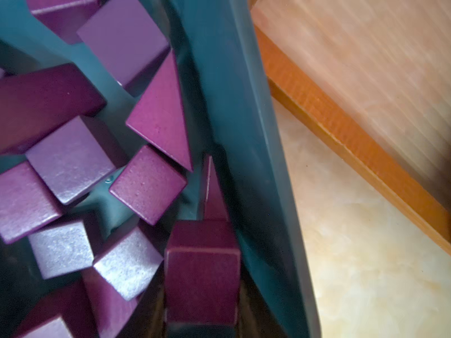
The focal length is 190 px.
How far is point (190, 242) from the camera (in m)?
0.079
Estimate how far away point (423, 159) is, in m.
0.155
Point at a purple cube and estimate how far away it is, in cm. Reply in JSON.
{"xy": [80, 154], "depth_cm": 9.2}
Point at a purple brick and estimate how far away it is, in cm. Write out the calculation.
Pixel: (6, 111)
Opposite edges: (11, 76), (29, 148)
Span in the image = √((29 − 11)² + (148 − 76)²) = 74 px
Real span ≈ 3.2 cm
Distance from the camera = focal length × real span / span in the image = 190 × 3.2 / 74 = 8.2 cm
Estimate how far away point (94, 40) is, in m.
0.087
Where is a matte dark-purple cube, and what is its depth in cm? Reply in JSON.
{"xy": [16, 201], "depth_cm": 9.2}
